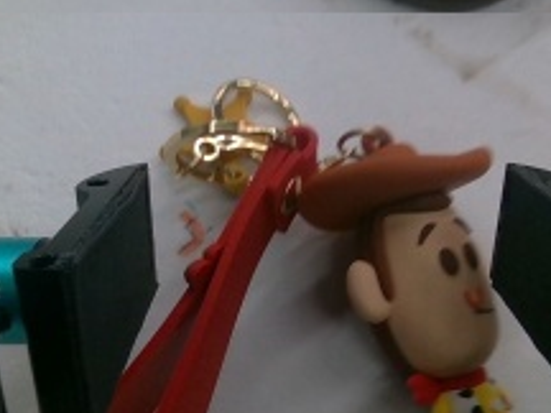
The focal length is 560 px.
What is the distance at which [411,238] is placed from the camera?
0.377 ft

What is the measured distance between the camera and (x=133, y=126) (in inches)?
5.67

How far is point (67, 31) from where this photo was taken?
15.7cm

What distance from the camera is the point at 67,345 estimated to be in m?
0.070

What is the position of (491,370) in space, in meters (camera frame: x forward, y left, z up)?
(0.126, -0.049, -0.037)

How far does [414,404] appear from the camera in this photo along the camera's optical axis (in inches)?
4.76

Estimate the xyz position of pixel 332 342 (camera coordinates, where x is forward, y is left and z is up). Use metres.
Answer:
(0.125, -0.013, -0.031)

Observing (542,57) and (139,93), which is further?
(542,57)

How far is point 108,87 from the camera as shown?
149mm

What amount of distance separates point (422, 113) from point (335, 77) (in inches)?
1.07

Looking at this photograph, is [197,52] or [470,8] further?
[470,8]

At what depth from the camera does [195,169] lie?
139 millimetres

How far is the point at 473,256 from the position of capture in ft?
0.331

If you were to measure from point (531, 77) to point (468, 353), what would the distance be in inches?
4.07

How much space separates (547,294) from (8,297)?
0.259ft

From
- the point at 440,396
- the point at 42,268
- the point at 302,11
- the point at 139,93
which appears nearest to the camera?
the point at 42,268

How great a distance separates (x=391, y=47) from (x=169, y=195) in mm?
86

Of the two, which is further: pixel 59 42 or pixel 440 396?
pixel 59 42

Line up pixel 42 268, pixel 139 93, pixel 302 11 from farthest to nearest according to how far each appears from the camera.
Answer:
pixel 302 11 → pixel 139 93 → pixel 42 268

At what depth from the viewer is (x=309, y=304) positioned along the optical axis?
129mm

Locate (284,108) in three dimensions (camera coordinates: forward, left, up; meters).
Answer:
(0.153, -0.002, 0.027)

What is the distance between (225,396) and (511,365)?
0.064m

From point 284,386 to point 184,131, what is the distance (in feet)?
0.226
